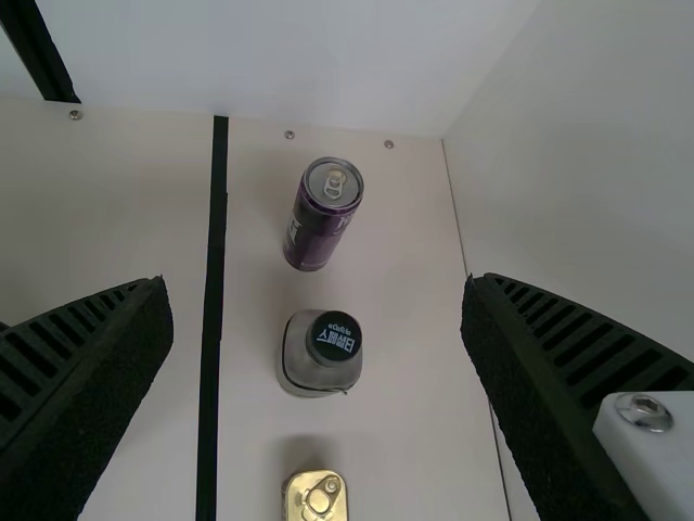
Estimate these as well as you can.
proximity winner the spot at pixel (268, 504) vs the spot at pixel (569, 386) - The spot at pixel (569, 386)
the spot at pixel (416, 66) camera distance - 502 mm
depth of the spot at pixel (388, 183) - 577 mm
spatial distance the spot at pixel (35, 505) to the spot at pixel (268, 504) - 391 mm
